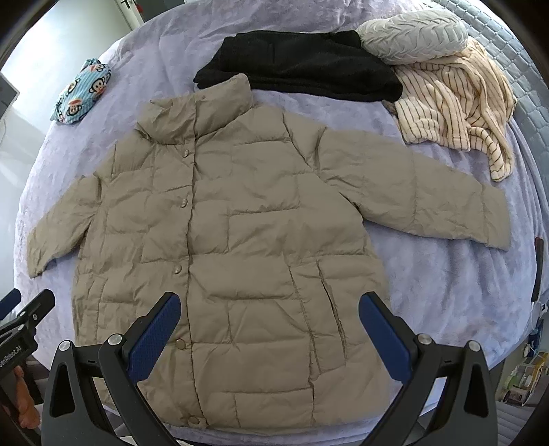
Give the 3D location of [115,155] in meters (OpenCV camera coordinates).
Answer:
(-0.312, -0.153, 0.307)

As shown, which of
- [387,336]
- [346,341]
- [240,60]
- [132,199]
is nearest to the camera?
[387,336]

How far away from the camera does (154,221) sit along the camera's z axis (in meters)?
0.284

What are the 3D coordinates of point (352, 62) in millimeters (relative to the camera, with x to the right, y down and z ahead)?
(192, -398, 337)

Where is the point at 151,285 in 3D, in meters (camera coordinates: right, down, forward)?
(-0.169, 0.075, 0.251)

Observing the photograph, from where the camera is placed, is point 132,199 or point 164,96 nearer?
point 132,199

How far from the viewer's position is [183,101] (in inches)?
12.38

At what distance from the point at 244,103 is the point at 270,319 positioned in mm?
351

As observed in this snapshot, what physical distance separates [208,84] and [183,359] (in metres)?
0.541

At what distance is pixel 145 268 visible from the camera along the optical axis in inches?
10.32

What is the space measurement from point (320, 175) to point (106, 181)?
389 mm

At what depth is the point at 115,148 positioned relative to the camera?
1.031ft

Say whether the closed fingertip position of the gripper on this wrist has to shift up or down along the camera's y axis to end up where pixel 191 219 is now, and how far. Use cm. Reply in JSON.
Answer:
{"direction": "up", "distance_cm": 5.6}

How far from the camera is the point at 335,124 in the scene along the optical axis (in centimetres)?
36.1

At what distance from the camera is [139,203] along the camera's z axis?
28.8 cm

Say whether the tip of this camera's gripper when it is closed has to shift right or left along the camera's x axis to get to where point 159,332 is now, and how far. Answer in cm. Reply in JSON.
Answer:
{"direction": "left", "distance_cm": 5.5}

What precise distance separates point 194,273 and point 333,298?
185 mm

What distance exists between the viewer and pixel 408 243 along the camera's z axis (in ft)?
0.956

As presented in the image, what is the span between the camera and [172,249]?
27.1cm

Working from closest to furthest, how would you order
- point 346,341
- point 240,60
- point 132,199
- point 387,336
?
point 387,336, point 346,341, point 132,199, point 240,60

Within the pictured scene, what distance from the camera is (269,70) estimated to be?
37.4 cm

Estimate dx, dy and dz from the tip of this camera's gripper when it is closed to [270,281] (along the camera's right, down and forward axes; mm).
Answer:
(-2, 25, 124)

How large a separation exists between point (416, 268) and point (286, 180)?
0.259 metres

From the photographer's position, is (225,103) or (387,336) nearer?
(387,336)

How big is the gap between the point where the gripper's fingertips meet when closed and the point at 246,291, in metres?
0.129

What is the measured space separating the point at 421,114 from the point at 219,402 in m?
0.669

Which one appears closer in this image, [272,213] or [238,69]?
[272,213]
